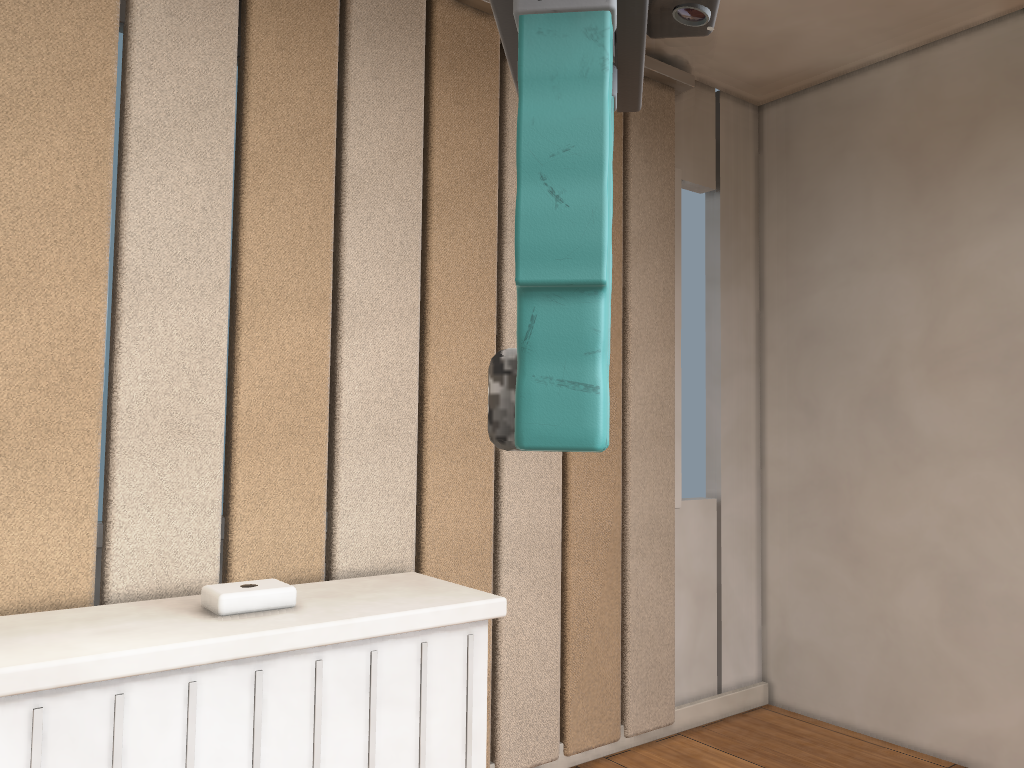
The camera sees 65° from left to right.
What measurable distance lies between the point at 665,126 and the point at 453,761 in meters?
2.394

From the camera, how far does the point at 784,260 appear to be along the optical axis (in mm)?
3487

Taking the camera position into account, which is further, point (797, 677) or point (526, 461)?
point (797, 677)

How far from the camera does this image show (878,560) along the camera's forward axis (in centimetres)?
309.5

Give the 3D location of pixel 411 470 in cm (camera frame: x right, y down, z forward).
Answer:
(-30.0, 25.8, 241.5)

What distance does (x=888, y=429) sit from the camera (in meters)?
3.088

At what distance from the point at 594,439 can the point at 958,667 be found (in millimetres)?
3209

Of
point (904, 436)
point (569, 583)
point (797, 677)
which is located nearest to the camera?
point (569, 583)

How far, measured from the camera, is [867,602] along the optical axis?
312.2cm

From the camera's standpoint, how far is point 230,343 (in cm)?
214.9

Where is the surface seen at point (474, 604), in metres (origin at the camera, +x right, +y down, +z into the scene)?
(-0.091, 0.534, 1.958)

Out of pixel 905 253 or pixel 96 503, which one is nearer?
pixel 96 503

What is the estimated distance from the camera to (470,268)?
8.452ft

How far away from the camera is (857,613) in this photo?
3151 mm

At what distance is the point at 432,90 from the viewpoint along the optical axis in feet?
8.278

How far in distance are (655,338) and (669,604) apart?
1.013 metres

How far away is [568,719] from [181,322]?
5.904ft

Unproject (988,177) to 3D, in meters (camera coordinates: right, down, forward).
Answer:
(1.677, -0.727, 2.845)

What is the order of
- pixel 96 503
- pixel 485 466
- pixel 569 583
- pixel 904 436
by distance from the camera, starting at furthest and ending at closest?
pixel 904 436
pixel 569 583
pixel 485 466
pixel 96 503

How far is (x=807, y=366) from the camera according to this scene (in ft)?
11.073

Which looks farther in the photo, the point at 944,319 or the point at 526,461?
the point at 944,319

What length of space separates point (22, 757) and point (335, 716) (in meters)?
0.598

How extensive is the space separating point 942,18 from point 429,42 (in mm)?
1821
